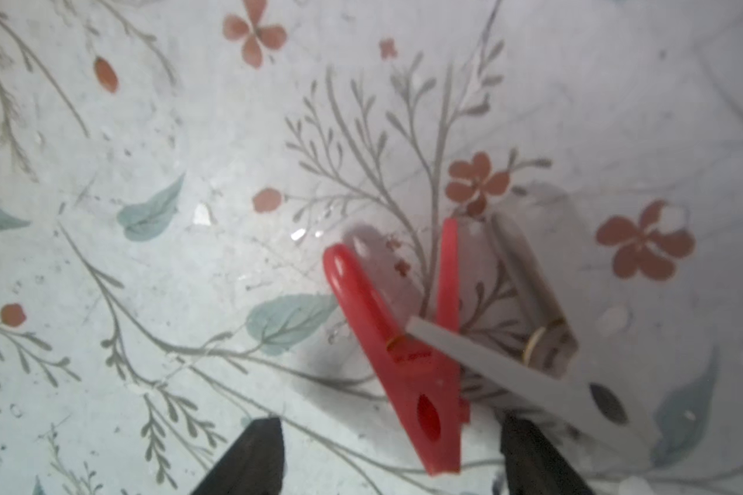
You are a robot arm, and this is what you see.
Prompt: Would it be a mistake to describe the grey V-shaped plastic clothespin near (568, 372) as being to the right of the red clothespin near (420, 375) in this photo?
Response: no

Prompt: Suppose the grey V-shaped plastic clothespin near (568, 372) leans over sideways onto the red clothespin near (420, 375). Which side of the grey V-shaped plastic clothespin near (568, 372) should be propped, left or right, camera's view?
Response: left

